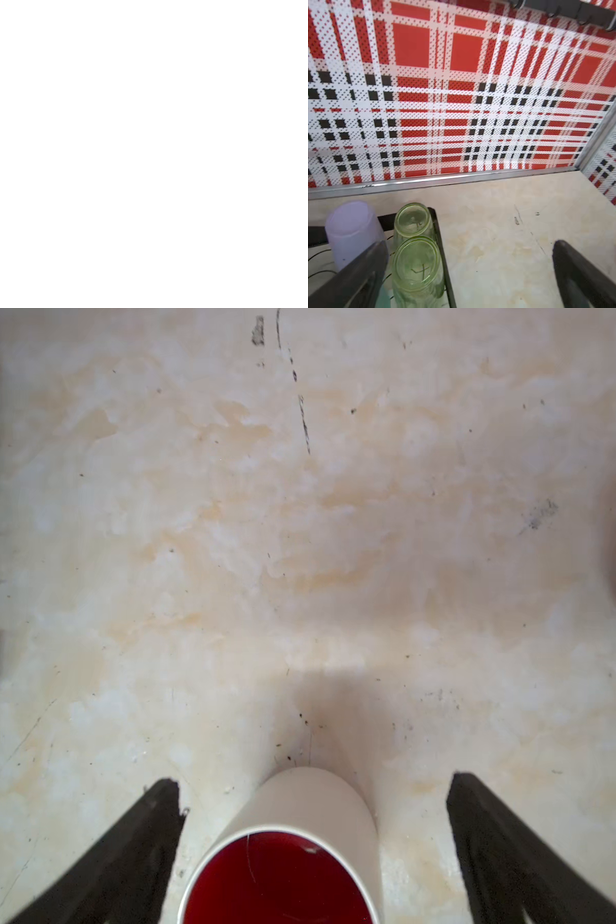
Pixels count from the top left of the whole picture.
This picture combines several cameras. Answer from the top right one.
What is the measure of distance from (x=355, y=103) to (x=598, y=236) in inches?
27.99

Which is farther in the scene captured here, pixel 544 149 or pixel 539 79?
pixel 544 149

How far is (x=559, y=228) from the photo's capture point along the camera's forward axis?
47.8cm

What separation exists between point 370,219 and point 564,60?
1.831 ft

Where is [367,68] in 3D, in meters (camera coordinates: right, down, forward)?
(-0.191, -0.164, 0.358)

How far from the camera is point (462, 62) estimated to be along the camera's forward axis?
1.302 feet

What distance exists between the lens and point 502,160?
2.144ft

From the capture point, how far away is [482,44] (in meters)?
0.38

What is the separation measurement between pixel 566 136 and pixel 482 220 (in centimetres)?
44.0

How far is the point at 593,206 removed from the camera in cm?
55.5

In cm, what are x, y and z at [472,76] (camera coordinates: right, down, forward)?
(2.7, -18.0, 42.4)

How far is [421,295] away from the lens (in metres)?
0.21

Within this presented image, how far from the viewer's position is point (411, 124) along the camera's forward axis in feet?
1.53

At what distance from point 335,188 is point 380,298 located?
1.105 ft

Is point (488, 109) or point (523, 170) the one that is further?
point (523, 170)

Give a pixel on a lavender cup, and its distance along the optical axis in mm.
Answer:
(349, 228), 253 mm

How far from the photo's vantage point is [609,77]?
0.52 meters

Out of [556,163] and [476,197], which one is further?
[556,163]
